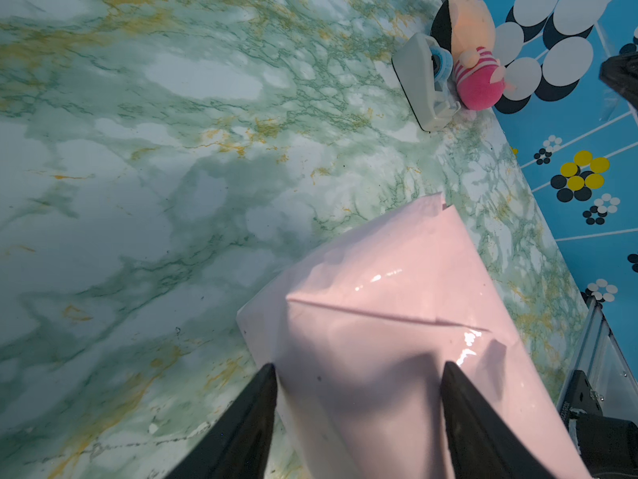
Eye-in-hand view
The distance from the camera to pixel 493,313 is 4.2 in.
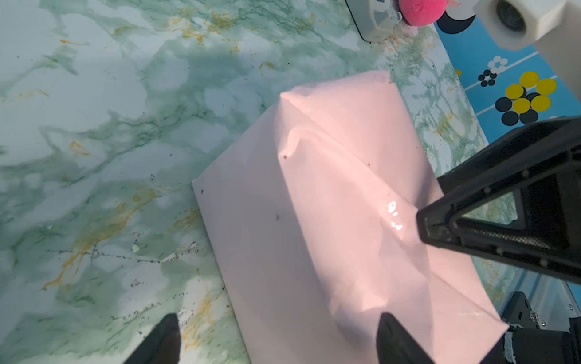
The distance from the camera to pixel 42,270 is 6.2 in.
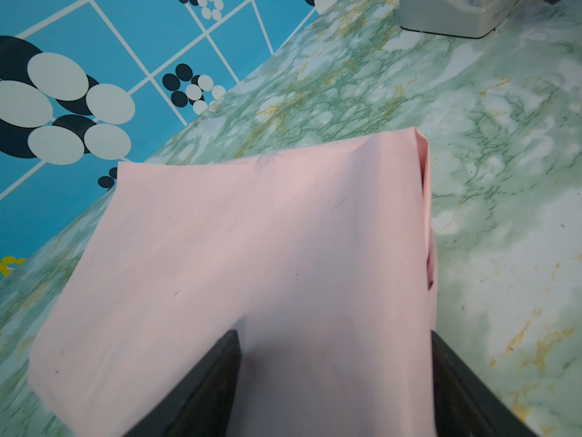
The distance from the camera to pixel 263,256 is 4.7 in.
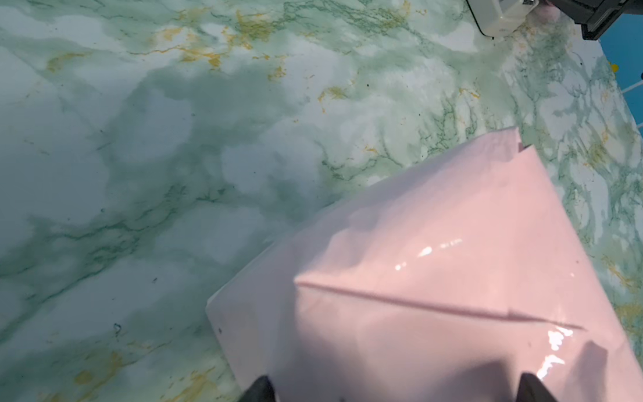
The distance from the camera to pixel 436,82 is 11.8 in.
